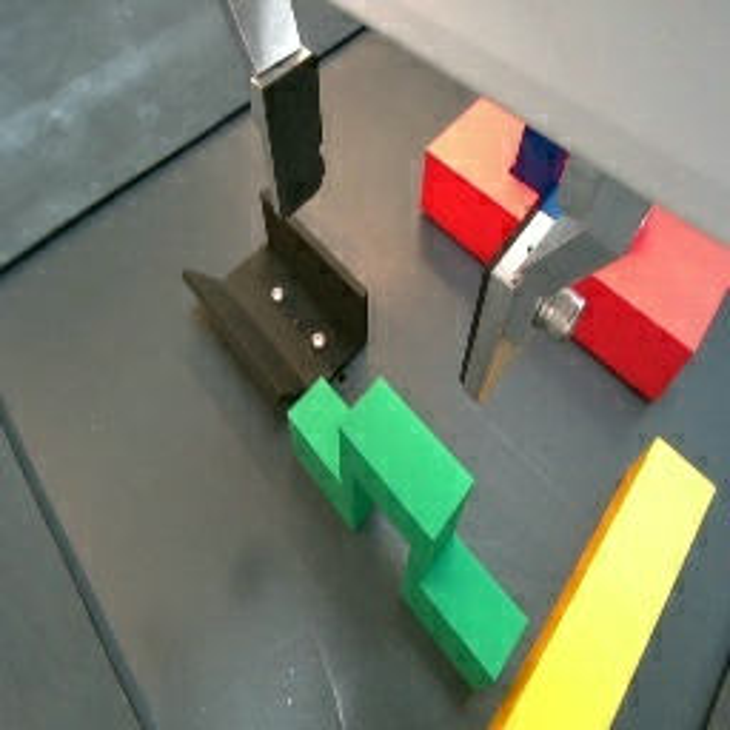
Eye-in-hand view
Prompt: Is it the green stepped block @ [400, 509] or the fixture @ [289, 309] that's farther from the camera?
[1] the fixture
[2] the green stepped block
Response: [1] the fixture

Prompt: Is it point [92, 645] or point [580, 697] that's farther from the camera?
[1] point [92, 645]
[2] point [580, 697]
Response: [1] point [92, 645]

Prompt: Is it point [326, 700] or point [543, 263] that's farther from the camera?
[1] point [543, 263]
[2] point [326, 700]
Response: [2] point [326, 700]

